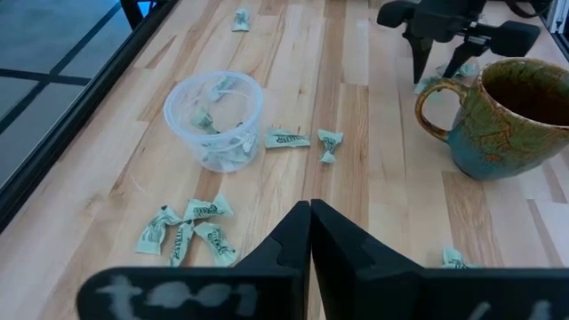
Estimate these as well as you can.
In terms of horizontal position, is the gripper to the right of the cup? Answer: yes
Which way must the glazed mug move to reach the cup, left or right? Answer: left
